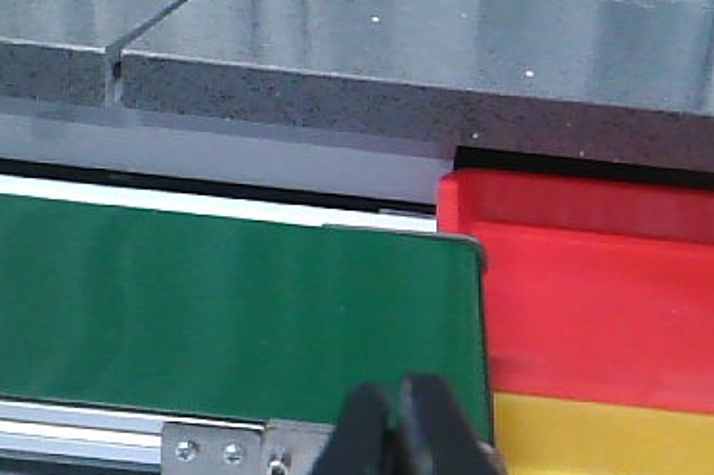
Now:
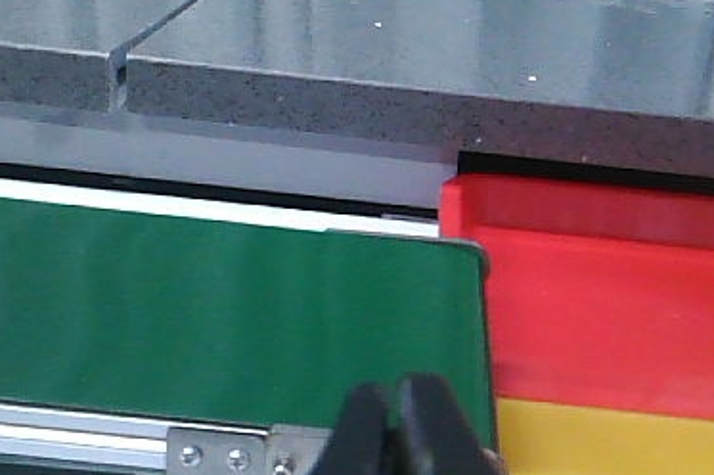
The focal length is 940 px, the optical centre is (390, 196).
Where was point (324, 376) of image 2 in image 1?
[321, 370]
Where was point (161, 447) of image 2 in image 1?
[156, 441]
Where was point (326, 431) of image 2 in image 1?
[323, 427]
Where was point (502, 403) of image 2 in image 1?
[500, 398]
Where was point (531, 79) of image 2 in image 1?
[528, 74]
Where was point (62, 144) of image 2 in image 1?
[58, 140]
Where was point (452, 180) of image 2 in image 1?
[449, 176]
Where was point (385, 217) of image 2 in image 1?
[382, 212]
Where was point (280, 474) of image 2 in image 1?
[276, 468]
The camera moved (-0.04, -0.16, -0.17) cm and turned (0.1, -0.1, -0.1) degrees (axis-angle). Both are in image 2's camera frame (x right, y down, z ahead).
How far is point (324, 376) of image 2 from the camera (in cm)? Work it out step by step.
Same point in image 1: (321, 370)
Lens distortion: small
Without the rotation = (321, 370) rotated by (-0.1, 0.1, 0.1) degrees = (322, 372)
Parallax in y = 372 - 376 = -4 px, too small to triangulate
Estimated depth ≈ 34.1 cm
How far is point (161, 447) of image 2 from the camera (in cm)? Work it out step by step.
Same point in image 1: (156, 441)
Lens distortion: small
Without the rotation = (156, 441) rotated by (-0.1, 0.1, 0.1) degrees = (157, 442)
Parallax in y = 442 - 447 = -5 px, too small to triangulate
Estimated depth ≈ 31.2 cm
